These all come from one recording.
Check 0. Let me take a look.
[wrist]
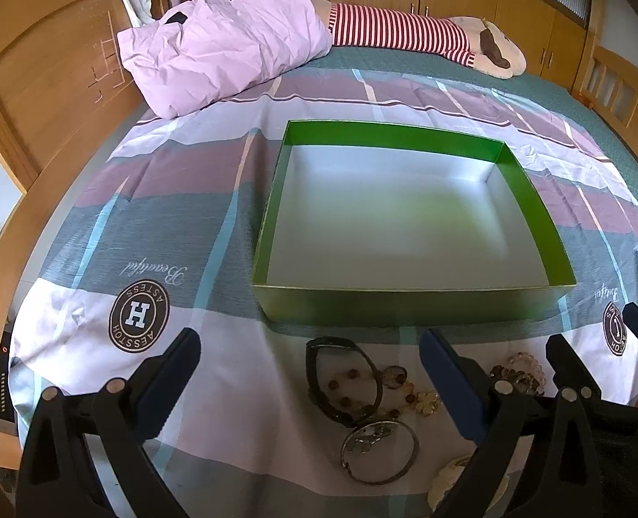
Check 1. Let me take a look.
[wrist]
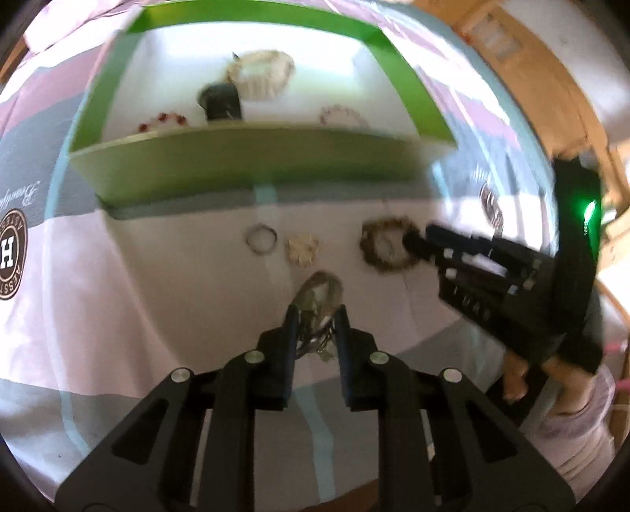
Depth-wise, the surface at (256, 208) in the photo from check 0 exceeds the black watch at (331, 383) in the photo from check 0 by 0.095m.
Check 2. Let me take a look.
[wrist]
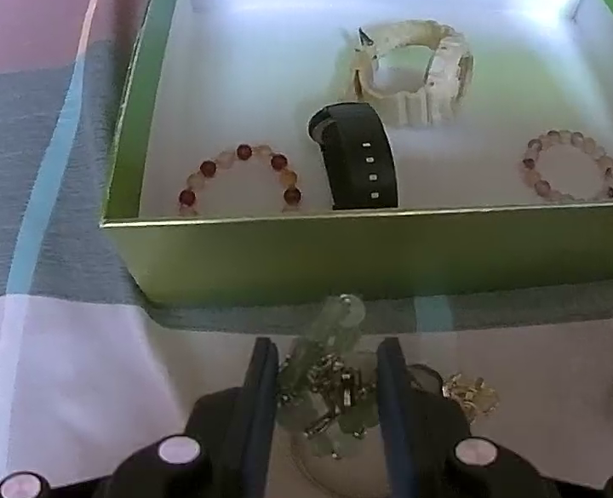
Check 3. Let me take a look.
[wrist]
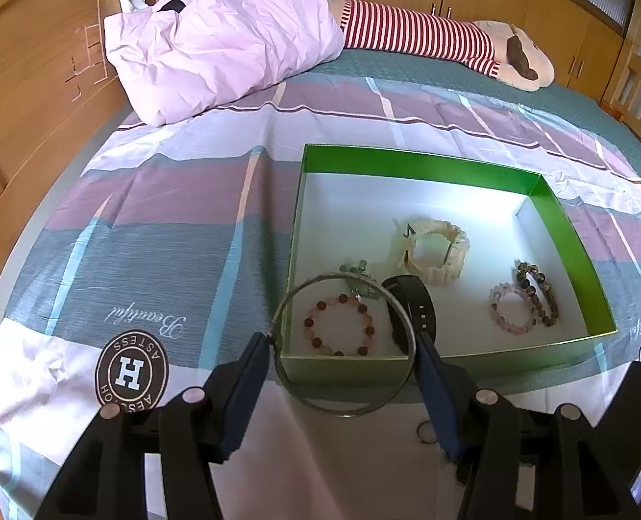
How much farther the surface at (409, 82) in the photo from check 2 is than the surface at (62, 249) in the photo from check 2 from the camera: 0.055m.
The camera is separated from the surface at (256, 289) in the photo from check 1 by 0.157m.
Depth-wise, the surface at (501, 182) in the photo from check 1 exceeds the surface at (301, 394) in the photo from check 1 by 0.200m.
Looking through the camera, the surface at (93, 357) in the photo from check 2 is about 0.209m away.
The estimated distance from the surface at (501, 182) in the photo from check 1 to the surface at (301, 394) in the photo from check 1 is 0.478m.
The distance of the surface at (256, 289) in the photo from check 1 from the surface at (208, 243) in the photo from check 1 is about 0.045m.
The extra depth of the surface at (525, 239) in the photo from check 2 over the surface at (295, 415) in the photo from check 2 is 0.057m.
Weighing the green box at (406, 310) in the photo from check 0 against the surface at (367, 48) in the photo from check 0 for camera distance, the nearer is the green box at (406, 310) in the photo from check 0.
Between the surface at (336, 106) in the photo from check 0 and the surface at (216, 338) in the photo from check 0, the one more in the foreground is the surface at (216, 338) in the photo from check 0.
